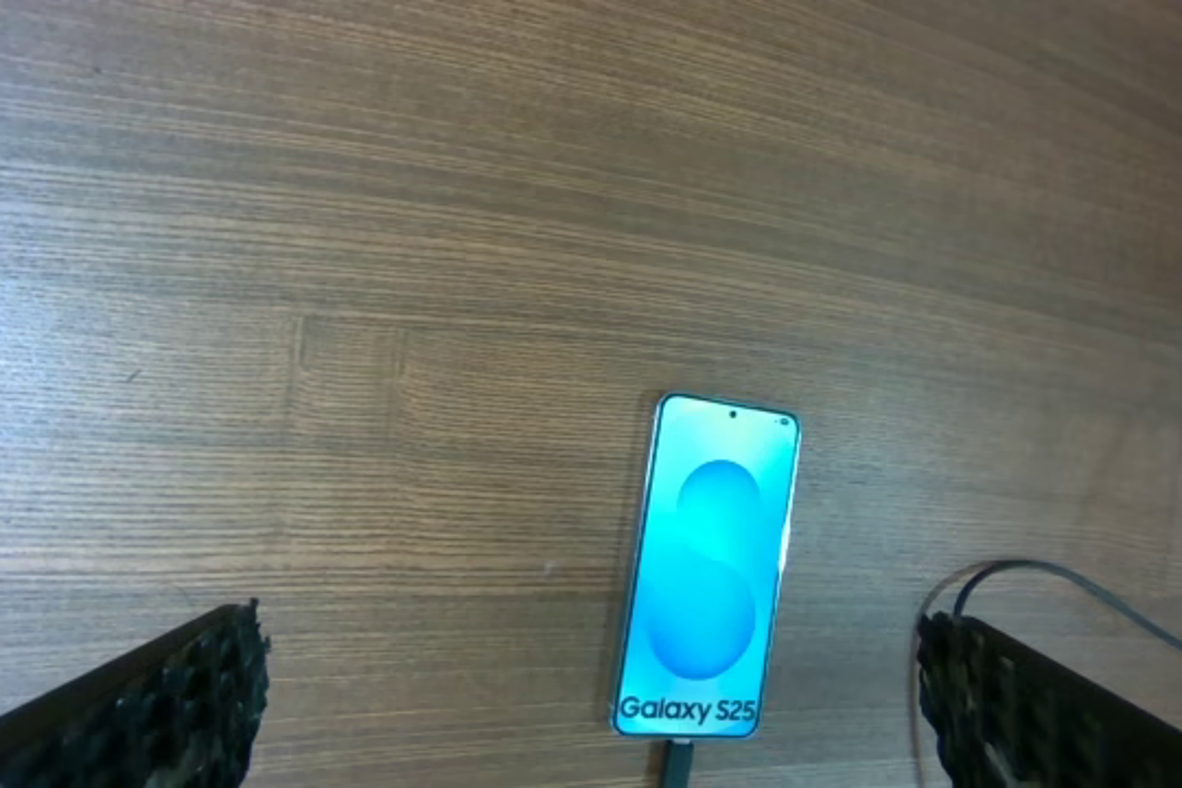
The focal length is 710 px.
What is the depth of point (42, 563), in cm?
23.6
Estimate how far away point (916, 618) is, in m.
0.352
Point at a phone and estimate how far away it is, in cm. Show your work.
Location: (725, 447)
Edge pixels: (683, 736), (732, 403)
Size in pixels = sqrt((732 - 683)**2 + (736 - 403)**2) = 337 px
Actual size ~ 14.4 cm
Distance = focal length * actual size / size in pixels = 710 * 14.4 / 337 = 30.3 cm
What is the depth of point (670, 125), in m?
0.313
